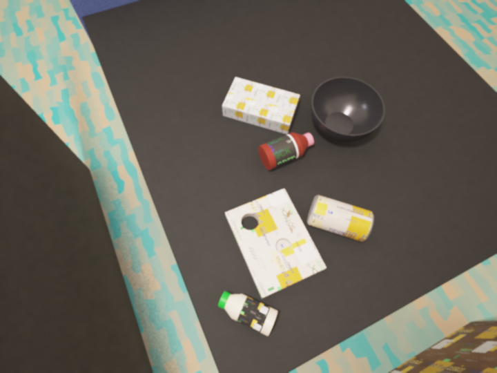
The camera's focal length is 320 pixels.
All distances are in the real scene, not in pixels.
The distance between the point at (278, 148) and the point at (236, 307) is 0.34 m.
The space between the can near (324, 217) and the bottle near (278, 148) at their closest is 0.10 m.
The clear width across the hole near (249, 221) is 0.04 m.
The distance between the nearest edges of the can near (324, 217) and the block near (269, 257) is 0.01 m.
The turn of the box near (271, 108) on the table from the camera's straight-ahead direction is 73 degrees.
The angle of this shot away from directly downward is 24 degrees.
